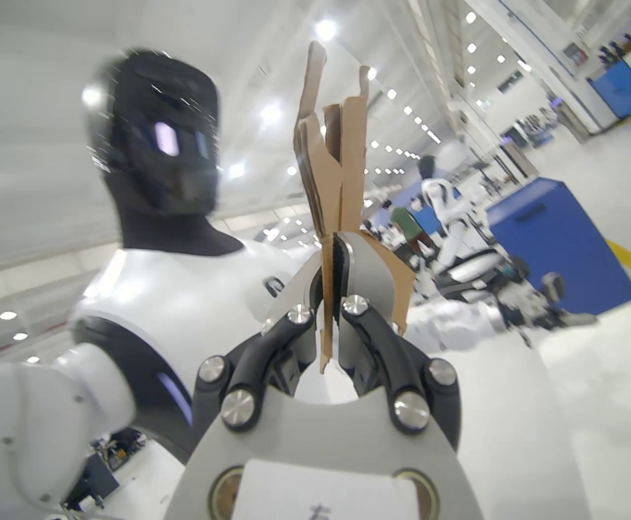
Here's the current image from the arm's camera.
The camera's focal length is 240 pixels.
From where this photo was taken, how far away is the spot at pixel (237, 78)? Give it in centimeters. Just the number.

368.5

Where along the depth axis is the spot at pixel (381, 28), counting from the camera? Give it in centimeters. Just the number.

406.4

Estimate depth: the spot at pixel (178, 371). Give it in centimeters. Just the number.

22.1

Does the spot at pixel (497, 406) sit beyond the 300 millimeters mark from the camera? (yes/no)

yes

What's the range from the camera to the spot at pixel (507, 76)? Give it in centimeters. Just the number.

542.7

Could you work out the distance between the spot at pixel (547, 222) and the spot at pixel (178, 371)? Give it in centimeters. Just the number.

164.3

